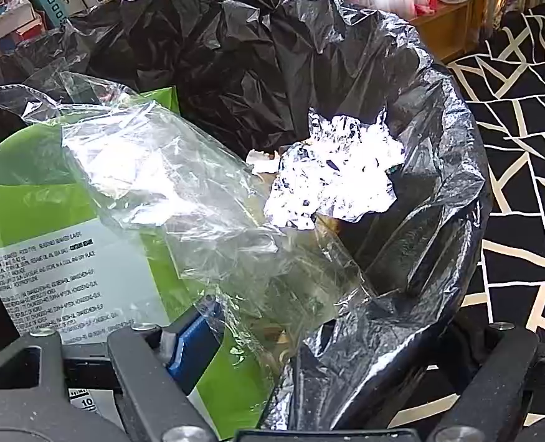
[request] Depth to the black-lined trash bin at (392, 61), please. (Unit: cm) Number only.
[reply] 19
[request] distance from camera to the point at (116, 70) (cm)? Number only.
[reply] 25
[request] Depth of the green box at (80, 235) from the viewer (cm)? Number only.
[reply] 21
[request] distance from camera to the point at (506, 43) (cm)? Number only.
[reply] 54
